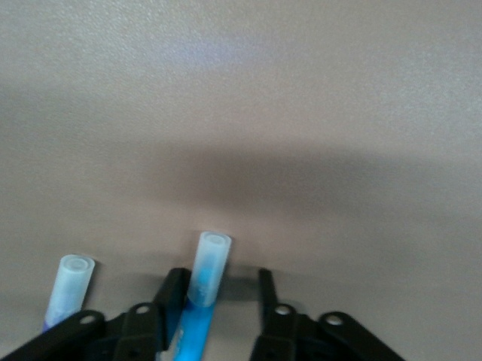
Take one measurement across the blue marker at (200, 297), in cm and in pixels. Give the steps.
Actual span ~ 1.4 cm
Opposite edges: (188, 294), (215, 301)
Span in pixels = sqrt((215 - 188)**2 + (301 - 294)**2) = 28 px
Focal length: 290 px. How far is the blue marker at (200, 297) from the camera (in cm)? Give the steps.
Depth = focal length * actual span / span in pixels = 290 * 1.4 / 28 = 14.5 cm
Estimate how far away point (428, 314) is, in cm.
16.7
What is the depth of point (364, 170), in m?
0.144
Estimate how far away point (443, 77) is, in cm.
13.5
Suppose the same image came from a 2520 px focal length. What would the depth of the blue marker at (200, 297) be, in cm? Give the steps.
Depth = focal length * actual span / span in pixels = 2520 * 1.4 / 28 = 126.0 cm
